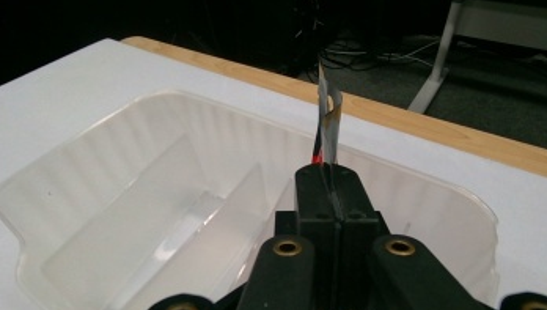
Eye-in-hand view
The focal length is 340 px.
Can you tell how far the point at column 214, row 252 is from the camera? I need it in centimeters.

21.6

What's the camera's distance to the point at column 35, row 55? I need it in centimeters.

96.1

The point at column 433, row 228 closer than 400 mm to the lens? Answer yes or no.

Yes.

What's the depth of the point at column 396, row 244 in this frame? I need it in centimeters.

7.0

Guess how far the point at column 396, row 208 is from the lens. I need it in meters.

0.192

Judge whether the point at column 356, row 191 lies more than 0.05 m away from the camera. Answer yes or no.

Yes.

